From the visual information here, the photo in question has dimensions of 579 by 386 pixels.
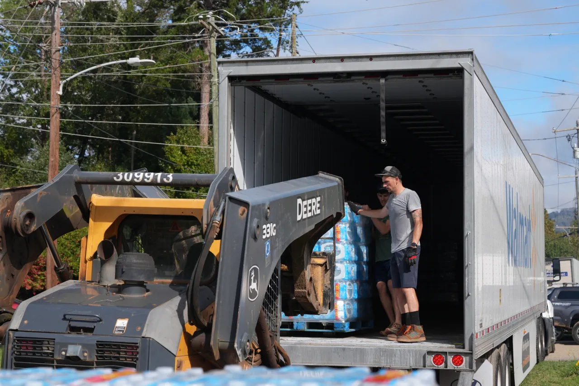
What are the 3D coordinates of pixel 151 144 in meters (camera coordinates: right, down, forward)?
(-7.96, -2.79, 41.72)

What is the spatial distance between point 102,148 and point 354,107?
123 feet

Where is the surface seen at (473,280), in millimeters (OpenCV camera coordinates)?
(1687, 801, 6645)

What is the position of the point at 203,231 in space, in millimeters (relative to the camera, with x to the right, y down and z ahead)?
(-585, 258, 4914)

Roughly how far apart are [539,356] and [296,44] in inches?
664

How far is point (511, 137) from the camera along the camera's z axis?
10.0 meters

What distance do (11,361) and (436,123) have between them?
894 centimetres

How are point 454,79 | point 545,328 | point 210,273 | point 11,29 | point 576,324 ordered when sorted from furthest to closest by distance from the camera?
1. point 11,29
2. point 576,324
3. point 545,328
4. point 454,79
5. point 210,273

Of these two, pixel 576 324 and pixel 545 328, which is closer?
pixel 545 328

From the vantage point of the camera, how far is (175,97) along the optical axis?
131ft

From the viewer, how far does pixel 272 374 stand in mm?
2904

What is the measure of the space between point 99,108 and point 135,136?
2894 mm

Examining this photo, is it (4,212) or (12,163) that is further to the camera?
(12,163)

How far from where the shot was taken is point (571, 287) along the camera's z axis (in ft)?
77.8

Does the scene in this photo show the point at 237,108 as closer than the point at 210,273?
No

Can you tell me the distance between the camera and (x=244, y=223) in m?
4.50

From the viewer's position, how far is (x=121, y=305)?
4.93 metres

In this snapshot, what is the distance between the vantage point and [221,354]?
172 inches

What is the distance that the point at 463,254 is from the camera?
6621mm

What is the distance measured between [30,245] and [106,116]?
3967 centimetres

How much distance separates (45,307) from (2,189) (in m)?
1.33

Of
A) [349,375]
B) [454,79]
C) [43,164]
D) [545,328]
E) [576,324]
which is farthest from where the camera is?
[43,164]

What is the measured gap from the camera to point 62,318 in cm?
477
